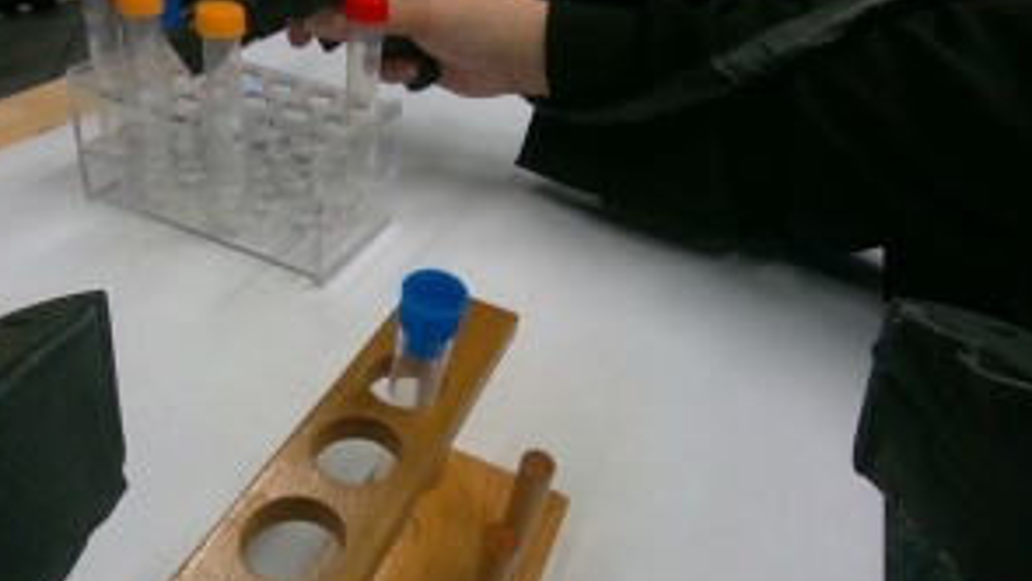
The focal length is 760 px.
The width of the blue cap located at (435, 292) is 0.015 m.
